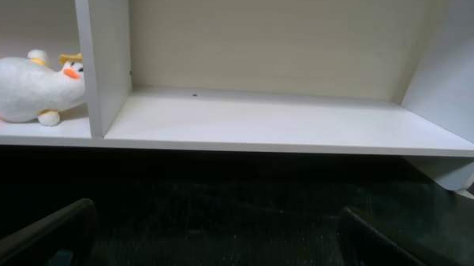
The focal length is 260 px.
The lateral offset of the goose plush near (29, 91) from the gripper fingertips is 22cm to the left.
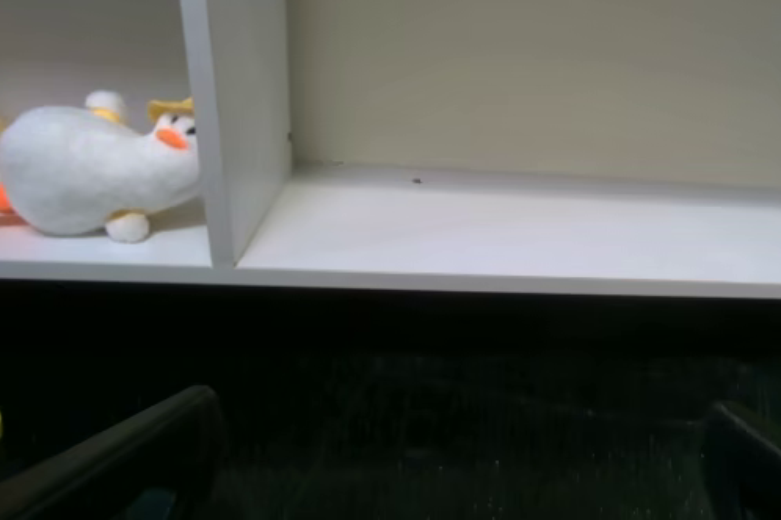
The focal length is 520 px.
The lateral offset of the white duck near (91, 174) from the gripper fingertips is 22cm to the left.
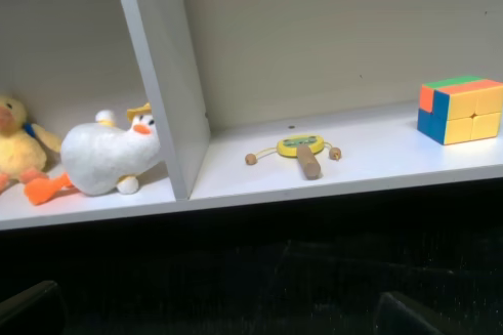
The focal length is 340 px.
The lateral offset of the multicoloured cube near (461, 101) from the gripper fingertips is 21cm to the right.
